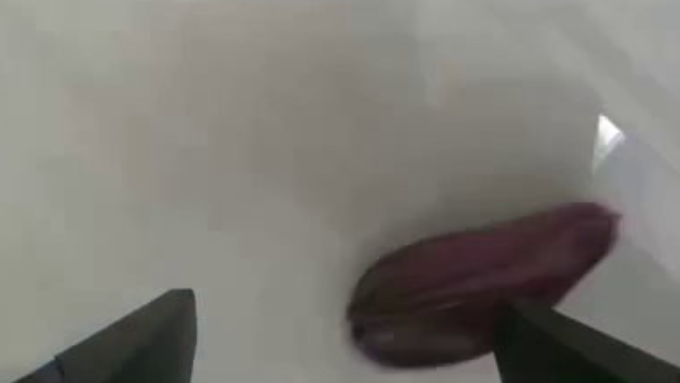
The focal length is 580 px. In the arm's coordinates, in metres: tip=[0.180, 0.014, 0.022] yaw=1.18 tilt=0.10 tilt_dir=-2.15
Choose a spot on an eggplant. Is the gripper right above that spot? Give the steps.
Eggplant: at (482, 283)
Going straight down, the gripper lands at: (353, 248)
Gap right in the image ~ 0.028 m
Gap up in the image ~ -0.003 m
Image right, in the arm's axes = (cos(yaw), sin(yaw)) = (cos(1.18), sin(1.18)) = (0.381, 0.925)
Image up, in the arm's axes = (-sin(yaw), cos(yaw)) = (-0.925, 0.381)
Move = gap right * image right + gap up * image up = 0.028 * (0.381, 0.925) + (-0.003) * (-0.925, 0.381) = (0.013, 0.025) m
Target = tip + move = (0.180, 0.014) + (0.013, 0.025) = (0.193, 0.039) m
Length of the move = sqrt(0.013**2 + 0.025**2) = 0.028 m
Lined up (within 0.02 m)? 0.028 >= 0.02, so no
